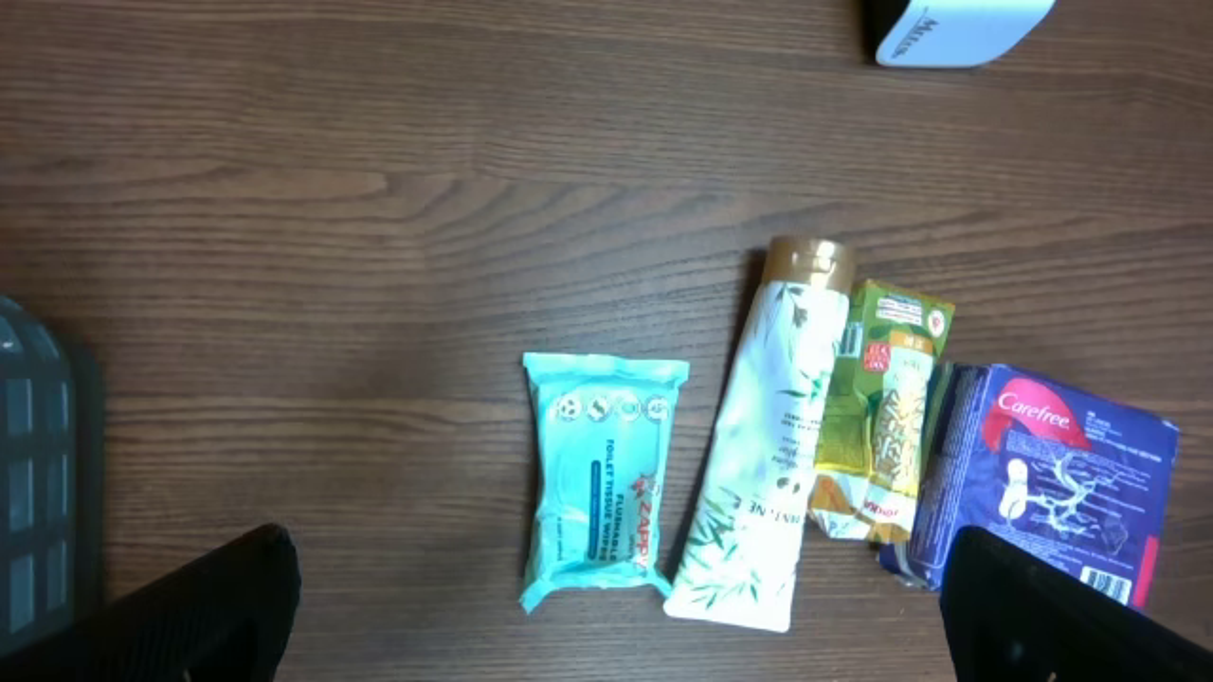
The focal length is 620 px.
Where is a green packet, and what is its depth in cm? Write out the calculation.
Location: (603, 398)
Endpoints: (603, 588), (605, 357)
Apparent span = √((605 - 603)² + (588 - 357)²) = 231 px
Physical span ≈ 11.8 cm
Depth = focal length · physical span / apparent span = 620 · 11.8 / 231 = 31.7 cm
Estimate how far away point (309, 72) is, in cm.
33.5
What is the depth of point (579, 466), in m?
0.317
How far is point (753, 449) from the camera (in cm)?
32.3
